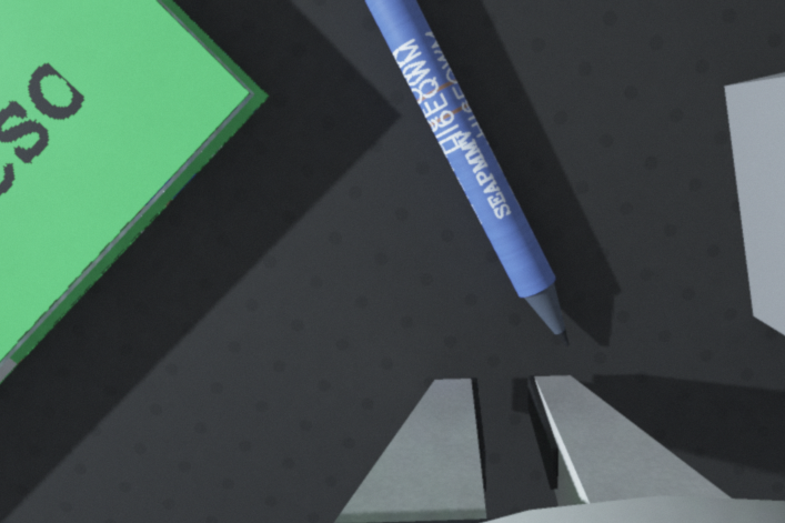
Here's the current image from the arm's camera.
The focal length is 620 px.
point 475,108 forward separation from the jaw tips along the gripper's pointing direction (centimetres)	0.8
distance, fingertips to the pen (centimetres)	5.0
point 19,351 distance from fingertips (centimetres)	10.4
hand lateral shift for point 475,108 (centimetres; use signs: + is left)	0.6
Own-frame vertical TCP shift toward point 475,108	up
